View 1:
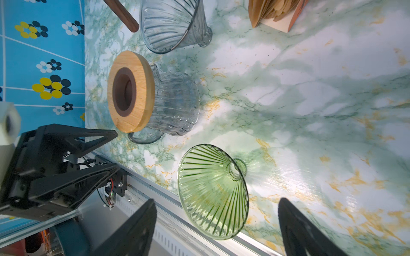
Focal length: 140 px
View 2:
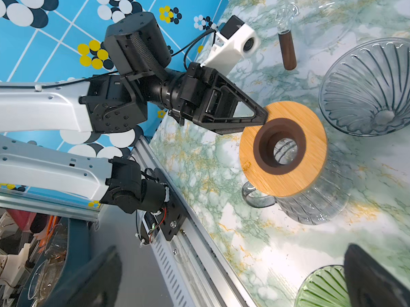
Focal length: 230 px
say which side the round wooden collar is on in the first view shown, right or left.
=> Left
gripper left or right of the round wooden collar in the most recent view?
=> Left
